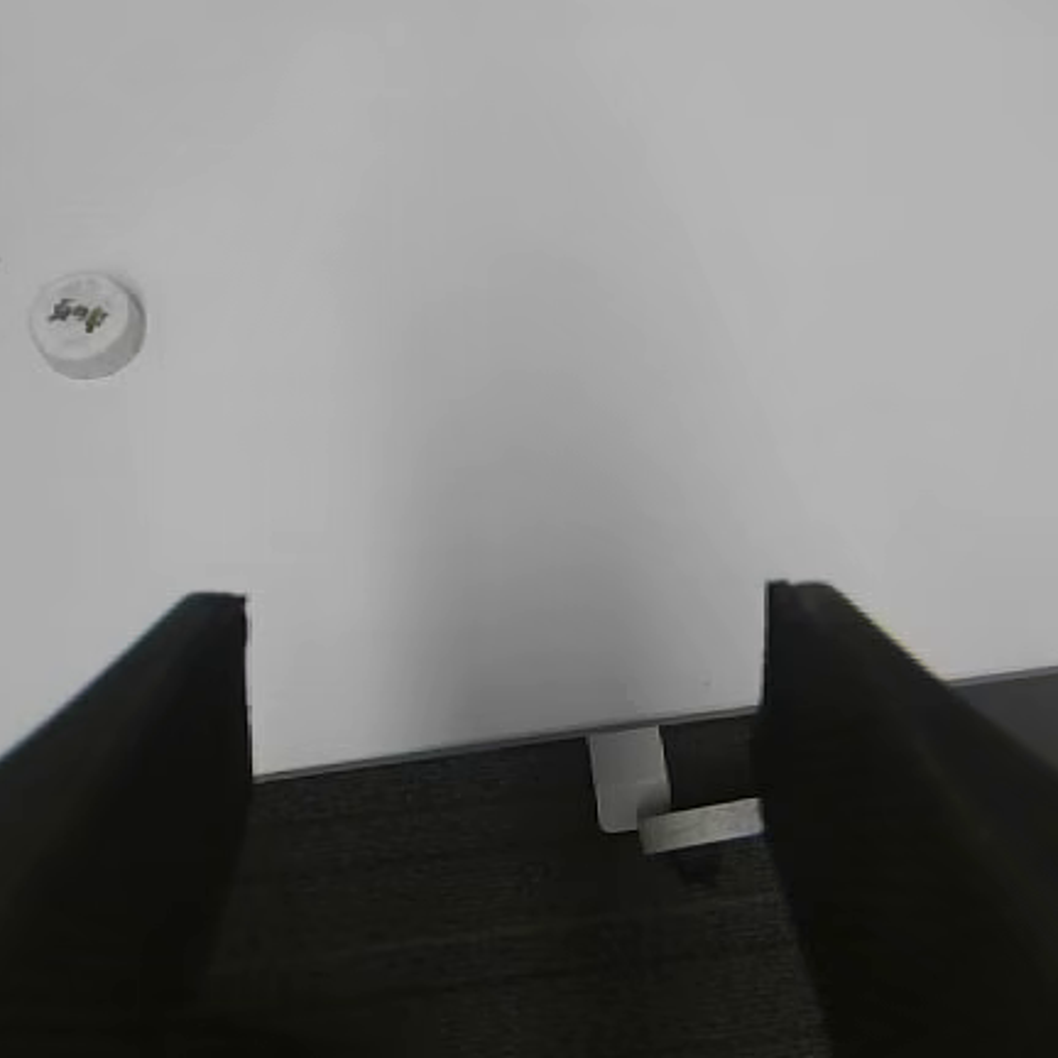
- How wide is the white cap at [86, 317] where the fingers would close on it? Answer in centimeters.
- From the image, the width of the white cap at [86, 317] is estimated at 3.0 cm.
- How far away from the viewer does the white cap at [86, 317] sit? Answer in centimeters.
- The picture puts the white cap at [86, 317] at a depth of 35.2 cm.
